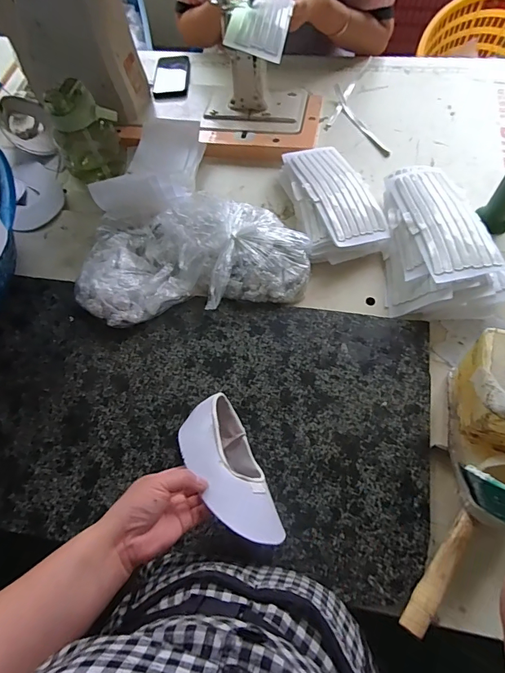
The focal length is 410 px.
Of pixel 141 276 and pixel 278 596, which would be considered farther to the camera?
pixel 141 276

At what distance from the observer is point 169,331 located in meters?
0.637

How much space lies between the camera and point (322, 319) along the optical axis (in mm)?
627

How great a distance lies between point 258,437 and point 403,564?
231 millimetres

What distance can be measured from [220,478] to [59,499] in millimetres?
245

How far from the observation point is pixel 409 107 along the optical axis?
844 mm

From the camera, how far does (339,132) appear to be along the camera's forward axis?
832 mm

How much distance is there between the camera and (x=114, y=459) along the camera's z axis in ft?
1.838

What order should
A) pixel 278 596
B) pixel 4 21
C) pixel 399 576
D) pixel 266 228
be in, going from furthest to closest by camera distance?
pixel 4 21, pixel 266 228, pixel 399 576, pixel 278 596

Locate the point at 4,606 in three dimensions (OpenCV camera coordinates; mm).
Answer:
(-207, 225, 338)

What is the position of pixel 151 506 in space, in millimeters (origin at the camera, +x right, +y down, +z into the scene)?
(-98, 165, 395)

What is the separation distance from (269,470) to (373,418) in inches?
6.32

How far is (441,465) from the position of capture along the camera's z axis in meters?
0.540

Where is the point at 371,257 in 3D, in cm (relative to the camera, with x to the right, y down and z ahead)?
(19.9, -13.1, 67.8)

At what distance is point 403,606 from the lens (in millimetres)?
461

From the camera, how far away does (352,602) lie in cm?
47.3

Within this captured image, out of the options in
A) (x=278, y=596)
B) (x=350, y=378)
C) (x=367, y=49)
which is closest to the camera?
(x=278, y=596)

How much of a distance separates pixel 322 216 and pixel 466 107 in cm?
44.5

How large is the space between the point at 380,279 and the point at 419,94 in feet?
1.574

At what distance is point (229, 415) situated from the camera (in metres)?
0.549

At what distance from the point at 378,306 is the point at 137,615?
0.512 metres

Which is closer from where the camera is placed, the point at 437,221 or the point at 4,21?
the point at 437,221

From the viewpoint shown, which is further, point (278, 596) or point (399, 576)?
point (399, 576)
